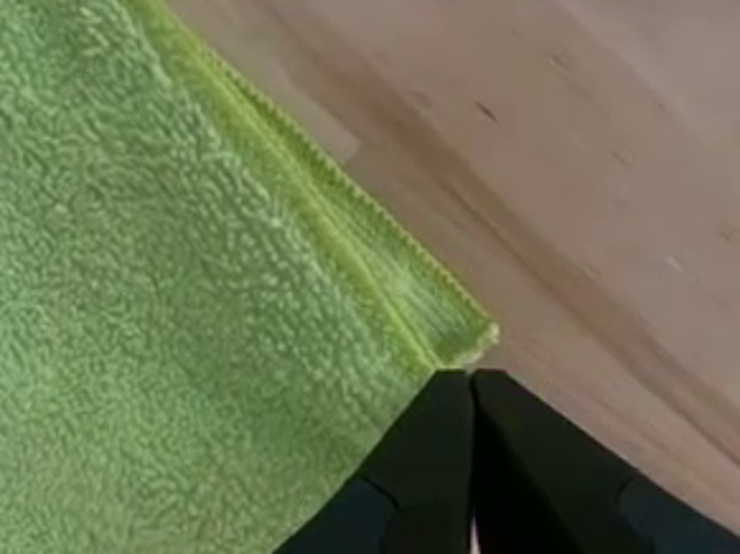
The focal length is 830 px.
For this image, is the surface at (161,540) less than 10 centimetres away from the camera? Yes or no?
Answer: No
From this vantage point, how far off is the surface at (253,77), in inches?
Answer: 6.3 inches
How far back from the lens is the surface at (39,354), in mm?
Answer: 170 millimetres
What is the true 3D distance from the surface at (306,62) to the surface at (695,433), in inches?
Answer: 4.2 inches
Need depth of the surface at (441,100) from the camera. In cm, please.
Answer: 15.7 centimetres
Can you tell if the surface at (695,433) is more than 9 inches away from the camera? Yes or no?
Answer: No
